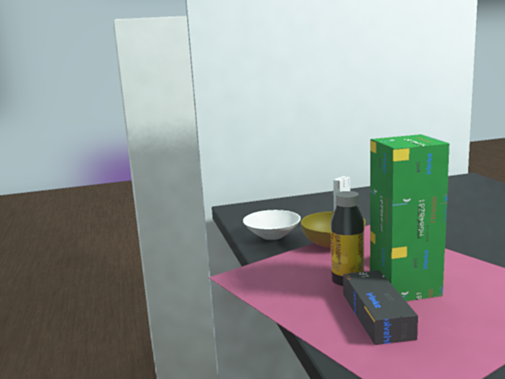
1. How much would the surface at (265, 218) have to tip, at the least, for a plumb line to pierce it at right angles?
About 48°.
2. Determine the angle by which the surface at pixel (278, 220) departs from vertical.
About 46°.
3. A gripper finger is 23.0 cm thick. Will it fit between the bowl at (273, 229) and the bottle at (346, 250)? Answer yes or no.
No.
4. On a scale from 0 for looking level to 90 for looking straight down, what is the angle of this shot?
About 15°.
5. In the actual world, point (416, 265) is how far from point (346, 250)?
About 9.1 cm.
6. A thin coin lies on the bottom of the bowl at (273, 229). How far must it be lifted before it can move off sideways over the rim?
About 2.4 cm.
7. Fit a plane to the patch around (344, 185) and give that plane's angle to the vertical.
About 0°.
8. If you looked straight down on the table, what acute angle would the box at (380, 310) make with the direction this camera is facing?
About 6°.
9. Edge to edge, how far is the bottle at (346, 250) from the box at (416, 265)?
About 0.8 cm.
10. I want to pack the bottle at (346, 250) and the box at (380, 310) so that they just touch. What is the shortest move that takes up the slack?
About 2.3 cm.
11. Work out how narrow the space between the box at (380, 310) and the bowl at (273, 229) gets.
About 20.0 cm.
